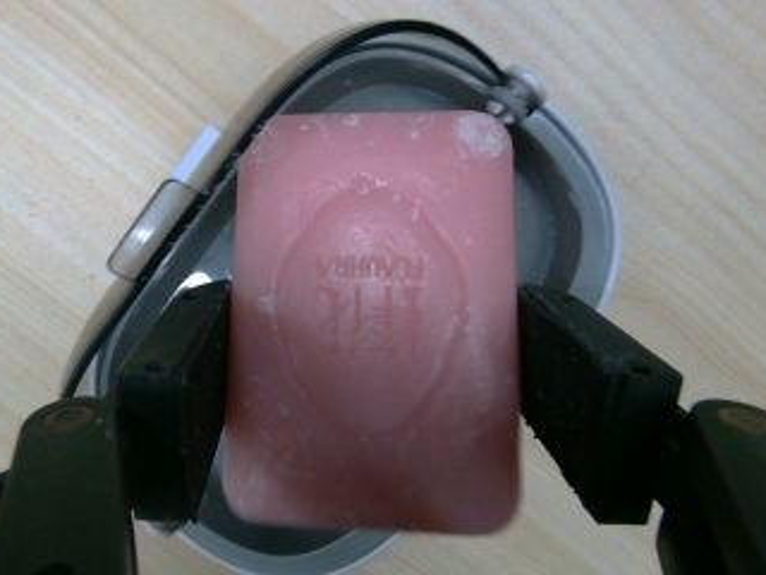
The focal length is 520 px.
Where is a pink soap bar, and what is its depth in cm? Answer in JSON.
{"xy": [372, 396], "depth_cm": 8.4}
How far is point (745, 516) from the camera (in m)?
0.052
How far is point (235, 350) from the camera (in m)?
0.088
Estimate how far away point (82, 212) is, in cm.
15.8
